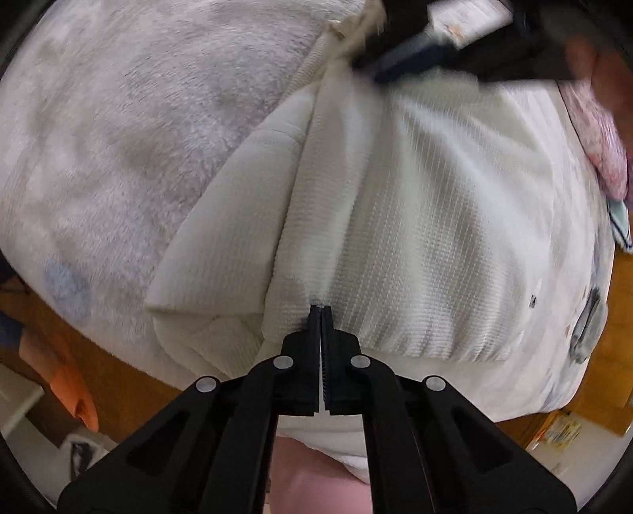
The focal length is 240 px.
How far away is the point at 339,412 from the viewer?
0.095 feet

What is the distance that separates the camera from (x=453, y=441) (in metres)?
0.020

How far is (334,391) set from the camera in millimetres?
29

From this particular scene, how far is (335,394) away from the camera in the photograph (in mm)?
29
